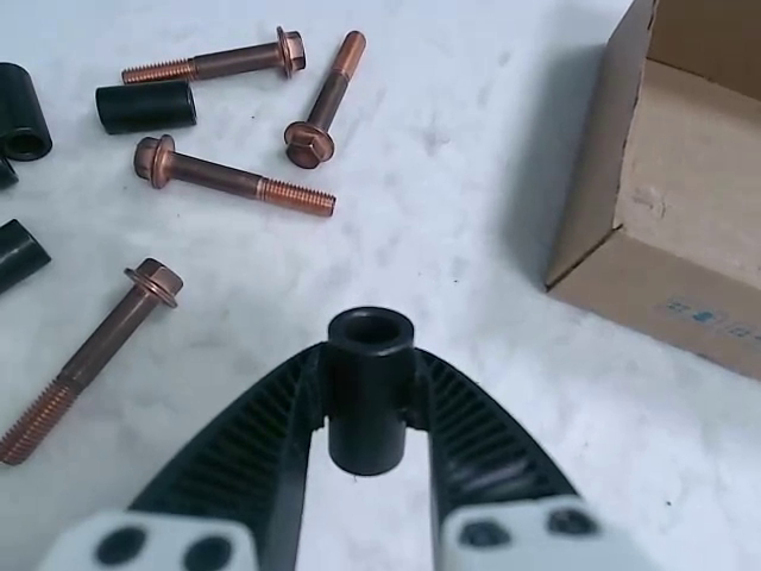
What's the actual width across the loose sleeve seen at (145, 107)? -> 17 mm
Which one is more in the foreground, the copper-coloured flanged bolt or the short black cylindrical sleeve seen at (370, 405)? -> the short black cylindrical sleeve
